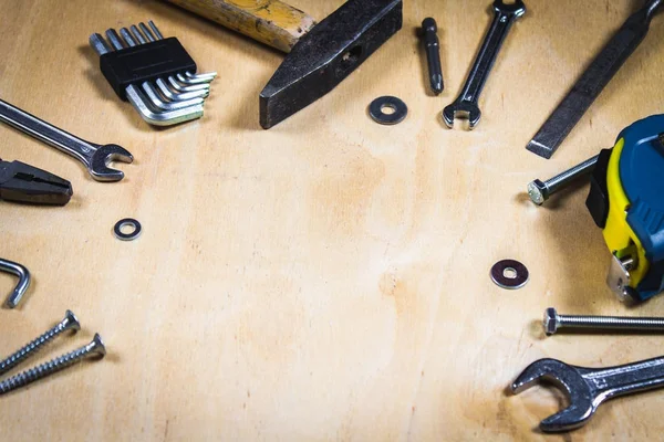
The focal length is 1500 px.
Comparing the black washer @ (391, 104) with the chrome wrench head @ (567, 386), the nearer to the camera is the chrome wrench head.
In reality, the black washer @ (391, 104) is 0.9 in wide.
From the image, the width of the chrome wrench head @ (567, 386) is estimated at 1.5 in.
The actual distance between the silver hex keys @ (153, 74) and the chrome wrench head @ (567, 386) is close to 11.5 in.
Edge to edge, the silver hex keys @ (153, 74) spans 1.7 in.
